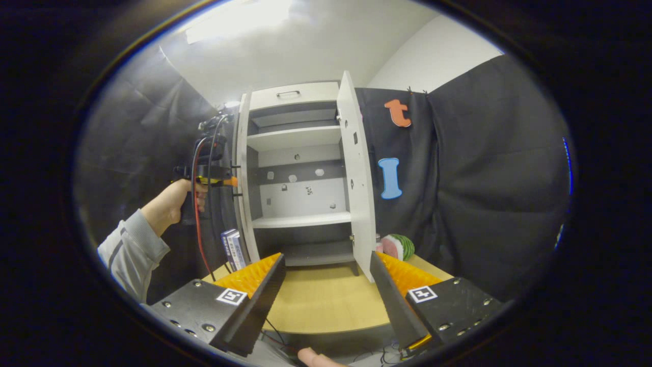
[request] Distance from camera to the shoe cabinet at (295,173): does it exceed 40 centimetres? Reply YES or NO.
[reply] YES.
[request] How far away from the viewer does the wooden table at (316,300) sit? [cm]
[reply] About 51.2 centimetres.
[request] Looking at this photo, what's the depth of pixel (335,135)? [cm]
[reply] About 79.9 centimetres.
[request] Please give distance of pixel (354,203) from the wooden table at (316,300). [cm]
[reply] About 48.5 centimetres.
